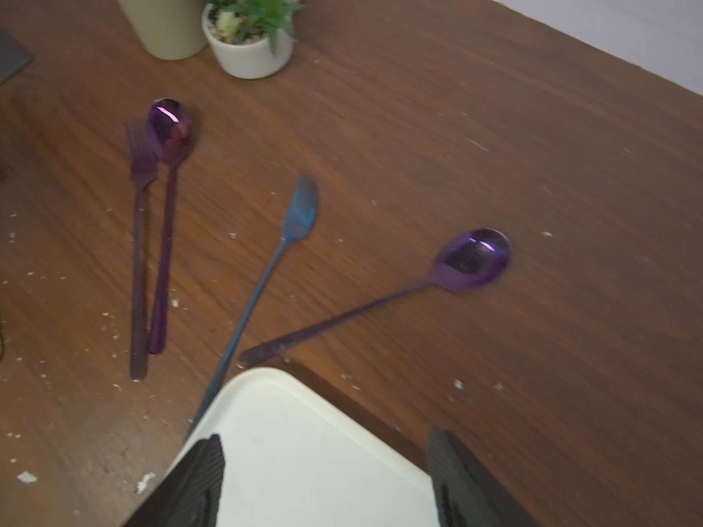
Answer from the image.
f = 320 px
Input: Calling sorted(objects, key=lambda o: o.y) on pixel coordinates with y pointing down, which is last, the thin purple spoon near 169,118 or the blue fork near 302,211?
Output: The blue fork
Input: If you stood beside the camera facing the same way as the lens, which side is the thin purple spoon near 169,118 on, right or left?
Output: Left
Input: Would a leftward sideways sweep of the gripper, in the camera's view, be the direction that could clip the thin purple spoon near 169,118?
Output: Yes
Input: Ranking the objects by how close they appear to the image's bottom edge, closest first, does the blue fork near 302,211 rank above the thin purple spoon near 169,118?
Output: Yes
